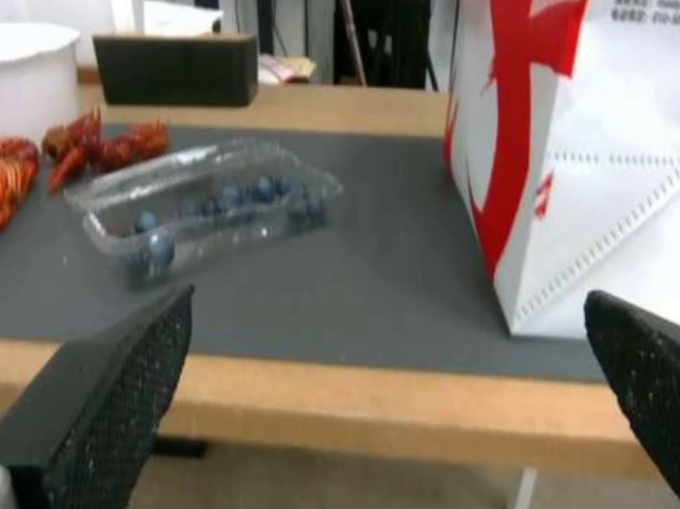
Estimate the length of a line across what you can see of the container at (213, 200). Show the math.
Actual span ≈ 20.2 cm
Opposite edges: (90, 239), (316, 168)
Span in pixels = sqrt((316 - 90)^2 + (239 - 168)^2) = 237 px
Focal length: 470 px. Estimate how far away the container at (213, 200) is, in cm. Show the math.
Depth = focal length * actual span / span in pixels = 470 * 20.2 / 237 = 40.1 cm
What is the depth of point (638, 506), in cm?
118.1
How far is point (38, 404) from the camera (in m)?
0.078
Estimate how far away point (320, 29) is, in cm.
225.8
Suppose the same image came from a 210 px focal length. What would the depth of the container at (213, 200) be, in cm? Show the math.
Depth = focal length * actual span / span in pixels = 210 * 20.2 / 237 = 17.9 cm
